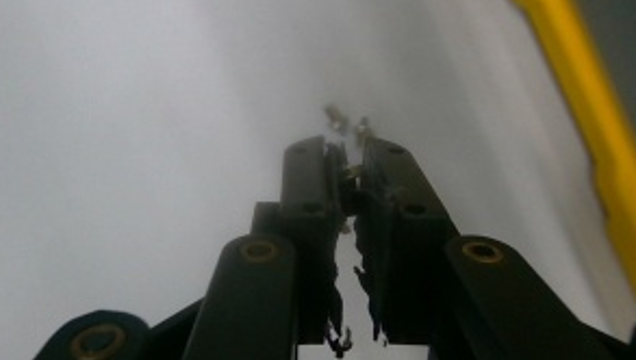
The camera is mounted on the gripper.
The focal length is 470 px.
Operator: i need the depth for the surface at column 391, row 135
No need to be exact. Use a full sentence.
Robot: The surface at column 391, row 135 has a depth from the camera of 22 centimeters.
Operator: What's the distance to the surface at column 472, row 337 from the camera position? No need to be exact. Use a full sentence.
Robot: In this image, the depth of the surface at column 472, row 337 is roughly 6 centimeters.
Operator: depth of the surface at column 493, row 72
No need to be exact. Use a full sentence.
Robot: The distance between the lens and the surface at column 493, row 72 is 22 centimeters.
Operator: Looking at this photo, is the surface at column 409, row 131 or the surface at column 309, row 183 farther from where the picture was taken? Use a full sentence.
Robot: Given the surface at column 409, row 131 and the surface at column 309, row 183, the farther one from the lens is the surface at column 409, row 131.
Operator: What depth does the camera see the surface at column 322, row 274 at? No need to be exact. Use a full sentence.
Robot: The camera depth at the surface at column 322, row 274 is 8 centimeters.
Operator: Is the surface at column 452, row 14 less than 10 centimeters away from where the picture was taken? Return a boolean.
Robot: false
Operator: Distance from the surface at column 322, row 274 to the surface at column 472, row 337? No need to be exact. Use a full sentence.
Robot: Measured in 3D, the distance from the surface at column 472, row 337 to the surface at column 322, row 274 is 3 centimeters.
